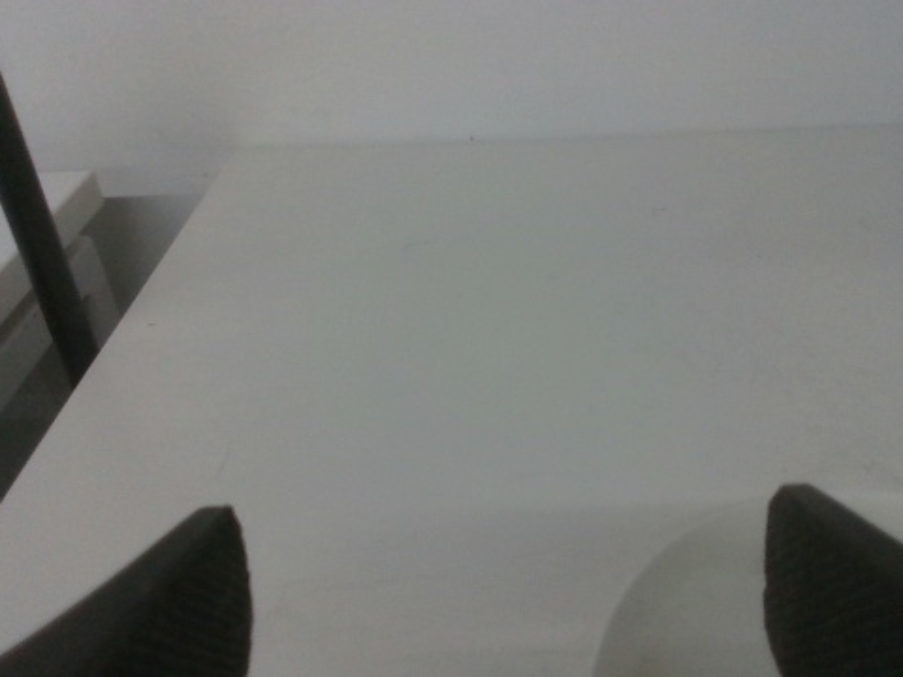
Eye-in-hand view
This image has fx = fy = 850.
how much further forward from the fingertips to the dark pole at 38,224
(Unit: millimetres)
300
Relative to the TCP, is the dark pole at 38,224 off to the right?
no
